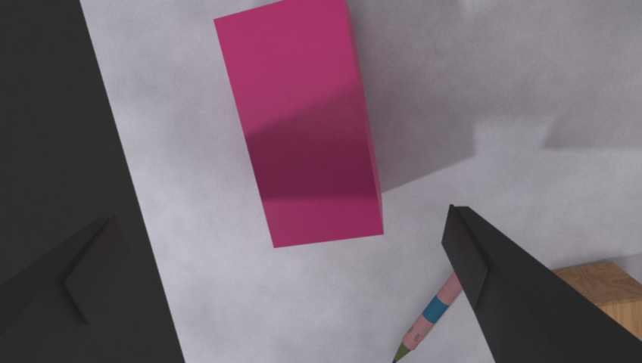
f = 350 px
Operator: depth from camera for the pen @ (429, 316)
In cm, please. Tell me briefly.
Robot: Around 17.5 cm.
Operator: If you stretched a string from the surface at (201, 347) straight to the pen @ (429, 316), how long would it be? In cm, please. Answer in a sentence.
Robot: It's about 13.7 cm.
Operator: With the block @ (304, 119) as zero, what's the depth of the surface at (401, 0)? In cm, please. Tell me briefly.
Robot: 2.7 cm, approximately.
Operator: Which is closer: the surface at (291, 151), the surface at (254, 245)? Answer in a sentence.
Robot: Pretty sure it's the surface at (291, 151).
